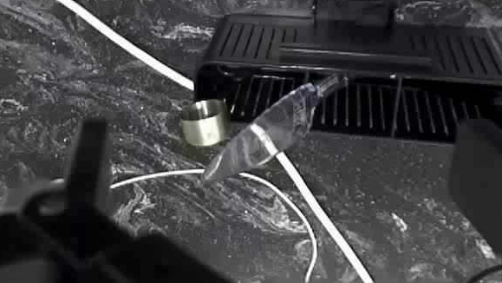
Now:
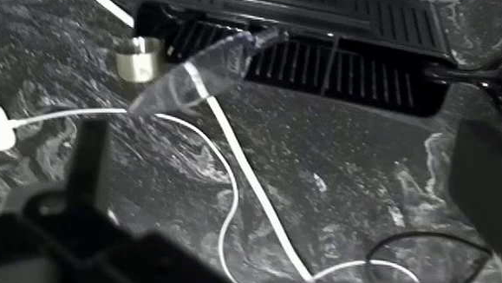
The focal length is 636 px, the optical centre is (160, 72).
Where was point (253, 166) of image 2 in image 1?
[328, 212]
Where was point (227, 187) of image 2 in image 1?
[304, 236]
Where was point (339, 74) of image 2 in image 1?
[406, 113]
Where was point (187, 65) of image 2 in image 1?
[253, 125]
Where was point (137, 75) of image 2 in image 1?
[205, 140]
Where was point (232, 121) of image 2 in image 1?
[301, 169]
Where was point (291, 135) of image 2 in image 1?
[361, 177]
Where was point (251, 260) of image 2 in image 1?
out of view
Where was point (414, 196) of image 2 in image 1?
hidden
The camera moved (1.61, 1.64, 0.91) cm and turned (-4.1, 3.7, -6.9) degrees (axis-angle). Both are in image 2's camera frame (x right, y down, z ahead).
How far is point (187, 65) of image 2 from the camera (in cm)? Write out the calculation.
Match in image 1: (253, 125)
Lens distortion: small
Corrected for the turn = (253, 125) rotated by (4.1, -3.7, 6.9) degrees = (207, 87)
Parallax in y = 87 − 65 = 22 px
Pixels from centre = 87 − 72 = 15 px
Depth = (focal length × move down − pixels from centre × move ahead) / parallax = (636 × 1.64 − 15 × 0.91) / 22 = (1043.04 − 13.65) / 22 = 1029.39 / 22 = 46.8 cm
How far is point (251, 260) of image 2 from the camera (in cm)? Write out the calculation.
Match in image 1: out of view, so can't triangulate
Depth ≈ 77.3 cm
